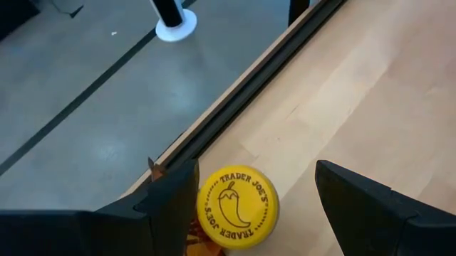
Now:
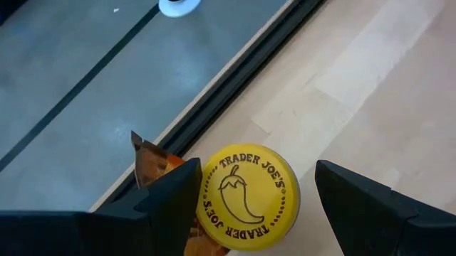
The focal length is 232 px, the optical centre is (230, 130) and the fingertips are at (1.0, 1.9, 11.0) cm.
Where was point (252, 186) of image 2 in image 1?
[243, 199]
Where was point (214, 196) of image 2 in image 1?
[214, 204]
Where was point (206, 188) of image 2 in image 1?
[208, 197]
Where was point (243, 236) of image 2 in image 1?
[233, 236]
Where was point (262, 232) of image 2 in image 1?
[248, 235]
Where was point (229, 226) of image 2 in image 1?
[223, 228]
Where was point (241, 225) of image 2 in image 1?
[233, 228]
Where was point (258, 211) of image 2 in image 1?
[246, 218]
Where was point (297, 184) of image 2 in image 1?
[277, 200]
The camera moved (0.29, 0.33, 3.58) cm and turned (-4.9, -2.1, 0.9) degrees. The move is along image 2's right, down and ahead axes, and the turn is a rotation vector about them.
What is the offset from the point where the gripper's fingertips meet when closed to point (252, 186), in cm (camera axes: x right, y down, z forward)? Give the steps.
In image 1: (243, 199)
Lens distortion: small
Corrected for the turn = (243, 199) rotated by (4.9, 2.1, -0.9) degrees = (252, 178)
Shift in y = 178 − 186 = -8 px, too small to triangulate
Depth ≈ 10.1 cm
Right of the camera = (x − centre x) × depth ÷ focal length = (252 − 230) × 10.1 ÷ 232 = 1.0 cm
Down from the camera = (y − centre y) × depth ÷ focal length = (186 − 130) × 10.1 ÷ 232 = 2.4 cm
From the fingertips = (right, down, depth) − fingertips = (1.0, 2.4, 10.1) − (1.0, 1.9, 11.0) = (0.0, 0.5, -0.9) cm
Between the fingers? yes
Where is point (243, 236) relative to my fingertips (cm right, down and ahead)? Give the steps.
In image 1: (233, 236)
Lens distortion: small
Corrected for the turn = (233, 236) rotated by (4.9, 2.1, -0.9) degrees = (243, 213)
Shift in y = 213 − 236 = -23 px
Pixels from centre = 213 − 130 = 83 px
Depth = (focal length × move down − pixels from centre × move ahead) ÷ shift = (232 × 0.33 − 83 × 3.58) ÷ (-23) = (76.56 − 297.14) ÷ (-23) = -220.58 ÷ (-23) = 9.6 cm
Right of the camera = (x − centre x) × depth ÷ focal length = (243 − 230) × 9.6 ÷ 232 = 0.5 cm
Down from the camera = (y − centre y) × depth ÷ focal length = (236 − 130) × 9.6 ÷ 232 = 4.4 cm
From the fingertips = (right, down, depth) − fingertips = (0.5, 4.4, 9.6) − (1.0, 1.9, 11.0) = (-0.5, 2.5, -1.4) cm
Between the fingers? no
